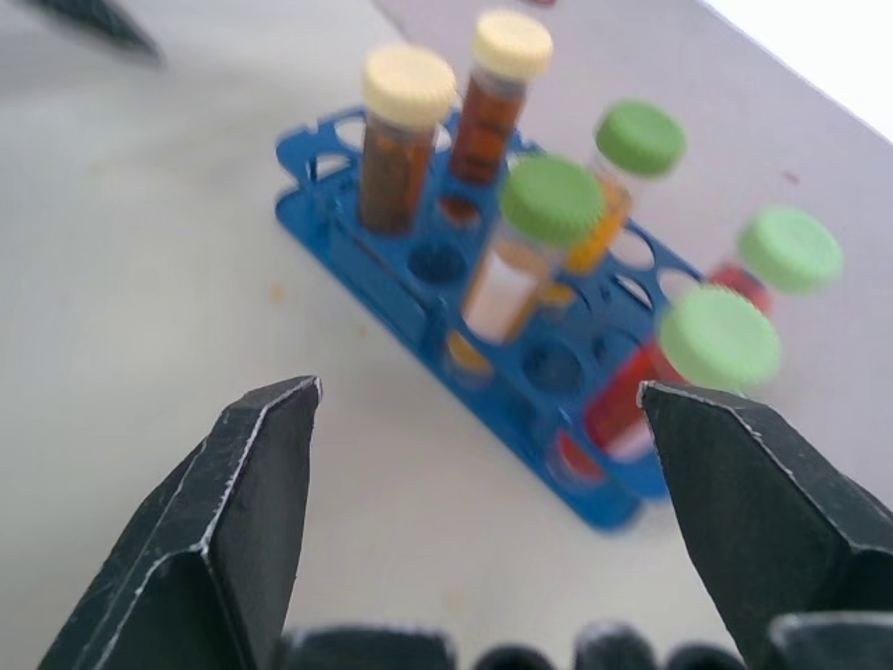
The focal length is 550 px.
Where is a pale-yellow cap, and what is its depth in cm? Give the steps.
Pixel: (408, 80)
Edges: (362, 77), (454, 96)
Size in the image = √((454 − 362)² + (96 − 77)²) = 94 px
Physical size ≈ 3.4 cm
Depth = focal length × physical size ÷ size in the image = 550 × 3.4 ÷ 94 = 19.9 cm
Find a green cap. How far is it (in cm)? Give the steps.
Pixel: (550, 198)
Edges: (507, 177), (594, 221)
Size in the image = √((594 − 507)² + (221 − 177)²) = 97 px
Physical size ≈ 3.1 cm
Depth = focal length × physical size ÷ size in the image = 550 × 3.1 ÷ 97 = 17.6 cm
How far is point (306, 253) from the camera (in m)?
0.298
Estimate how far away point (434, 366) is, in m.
0.263
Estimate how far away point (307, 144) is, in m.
0.261
